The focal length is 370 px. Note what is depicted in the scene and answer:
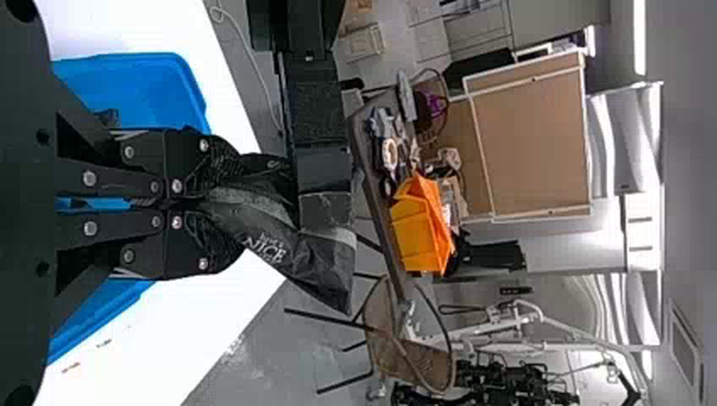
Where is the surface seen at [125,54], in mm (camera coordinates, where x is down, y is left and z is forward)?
(-162, 263, 402)

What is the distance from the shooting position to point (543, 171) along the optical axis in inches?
126.79

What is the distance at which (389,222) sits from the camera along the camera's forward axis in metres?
1.385

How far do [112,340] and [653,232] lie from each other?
468.6 centimetres

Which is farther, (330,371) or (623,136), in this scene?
(623,136)

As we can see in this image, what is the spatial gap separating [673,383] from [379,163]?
5064mm

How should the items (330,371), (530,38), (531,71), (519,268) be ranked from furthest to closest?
(519,268), (530,38), (531,71), (330,371)

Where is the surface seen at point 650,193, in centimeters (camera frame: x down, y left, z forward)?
(-7.7, -289.5, 368.5)

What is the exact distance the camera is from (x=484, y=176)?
3399mm

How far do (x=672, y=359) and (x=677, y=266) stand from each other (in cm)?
124.2

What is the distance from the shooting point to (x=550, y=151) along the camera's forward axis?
314.7 cm

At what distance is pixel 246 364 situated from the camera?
5.440 feet

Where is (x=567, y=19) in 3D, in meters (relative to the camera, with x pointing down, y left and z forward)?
(-2.006, -2.237, 4.010)

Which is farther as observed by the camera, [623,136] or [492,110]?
[623,136]

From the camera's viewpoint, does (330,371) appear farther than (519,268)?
No

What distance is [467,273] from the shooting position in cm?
485.7

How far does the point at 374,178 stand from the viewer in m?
1.307

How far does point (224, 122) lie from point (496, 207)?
320.8 cm

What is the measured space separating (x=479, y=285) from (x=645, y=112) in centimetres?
264.1

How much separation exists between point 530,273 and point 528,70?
2650 mm

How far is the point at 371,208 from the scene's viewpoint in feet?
4.319

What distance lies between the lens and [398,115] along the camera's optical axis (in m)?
1.612

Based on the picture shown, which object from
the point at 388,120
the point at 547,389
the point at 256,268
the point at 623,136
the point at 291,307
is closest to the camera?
the point at 256,268
